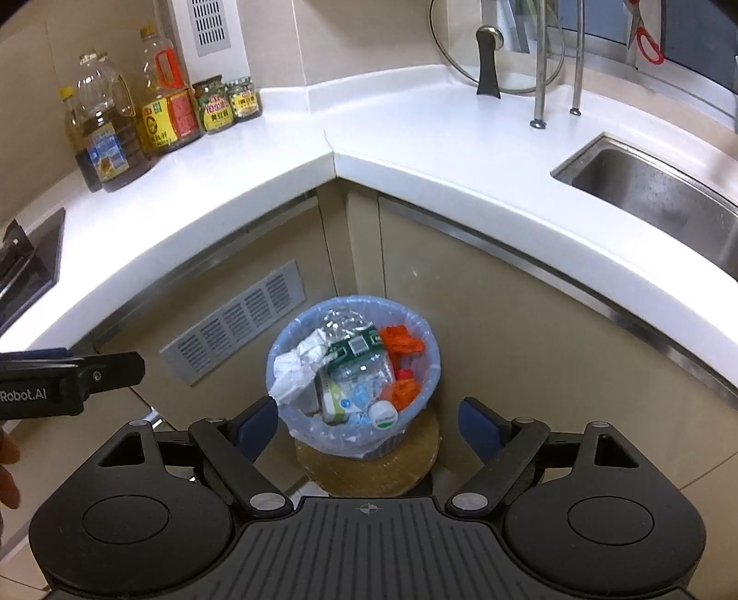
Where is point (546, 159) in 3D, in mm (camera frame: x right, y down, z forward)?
(243, -203, 376)

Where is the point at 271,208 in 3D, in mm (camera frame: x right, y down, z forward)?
(-104, -121, 377)

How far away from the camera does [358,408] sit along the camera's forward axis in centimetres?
45.9

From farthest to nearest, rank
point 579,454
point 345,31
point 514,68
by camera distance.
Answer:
point 514,68 → point 345,31 → point 579,454

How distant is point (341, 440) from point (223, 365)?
205 millimetres

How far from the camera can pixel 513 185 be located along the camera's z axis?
12.96 inches

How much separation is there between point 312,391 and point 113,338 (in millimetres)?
260

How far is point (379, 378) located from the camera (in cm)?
47.5

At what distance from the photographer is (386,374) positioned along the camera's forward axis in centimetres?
47.8

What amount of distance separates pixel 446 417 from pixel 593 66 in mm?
816

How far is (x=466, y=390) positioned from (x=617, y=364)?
267 millimetres

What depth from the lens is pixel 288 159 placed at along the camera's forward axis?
0.42 m

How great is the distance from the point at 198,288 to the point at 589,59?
87.7 centimetres

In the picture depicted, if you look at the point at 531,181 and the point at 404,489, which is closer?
the point at 531,181

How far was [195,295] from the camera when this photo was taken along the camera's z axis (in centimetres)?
38.4

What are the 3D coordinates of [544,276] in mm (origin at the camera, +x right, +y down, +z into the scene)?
(181, -37, 307)

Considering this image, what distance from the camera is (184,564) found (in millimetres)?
37

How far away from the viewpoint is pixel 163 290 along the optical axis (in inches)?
13.31

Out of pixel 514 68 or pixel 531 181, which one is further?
pixel 514 68

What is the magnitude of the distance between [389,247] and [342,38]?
1.428ft

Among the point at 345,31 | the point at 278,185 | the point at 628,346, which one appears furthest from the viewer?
the point at 345,31

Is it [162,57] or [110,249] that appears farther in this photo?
[162,57]

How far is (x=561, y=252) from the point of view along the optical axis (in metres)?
0.28
